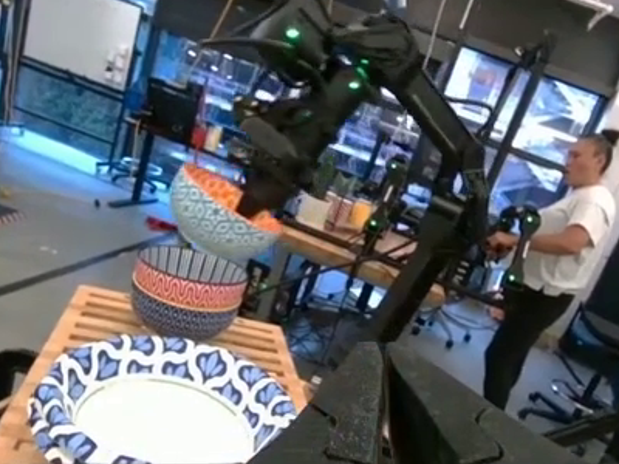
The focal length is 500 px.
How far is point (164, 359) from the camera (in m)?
0.437
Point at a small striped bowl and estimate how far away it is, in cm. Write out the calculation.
Location: (189, 290)
Edges: (132, 277), (237, 310)
Apparent size = sqrt((237 - 132)^2 + (310 - 277)^2) = 110 px
Actual size: about 11.5 cm
Depth = focal length * actual size / apparent size = 500 * 11.5 / 110 = 52.3 cm
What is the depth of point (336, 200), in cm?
237.5
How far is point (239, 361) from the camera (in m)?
0.447
